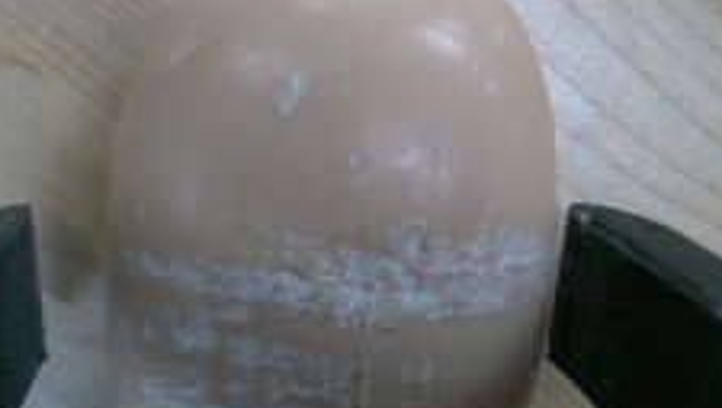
Estimate the camera's range to point [620, 126]. Answer in cm. Answer in a sentence. It's about 11.2 cm away.
Pick the farther one: point [495, 85] or point [94, 300]. Answer in a sentence. My answer is point [94, 300].
How distant is point [94, 300] from point [418, 345]? Answer in cm. Answer in a sentence. The distance is about 5.7 cm.
Estimate the camera's range to point [162, 155]. Answer in cm. Tell me briefly. Close to 6.7 cm.
